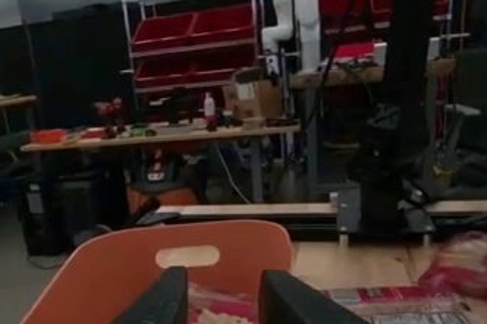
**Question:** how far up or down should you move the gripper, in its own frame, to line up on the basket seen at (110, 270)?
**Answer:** It's 15 centimeters down in the gripper's frame.

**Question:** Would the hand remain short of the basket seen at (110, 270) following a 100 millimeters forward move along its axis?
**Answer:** Yep.

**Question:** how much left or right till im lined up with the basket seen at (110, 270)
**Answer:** Probably 8 centimeters to the left.

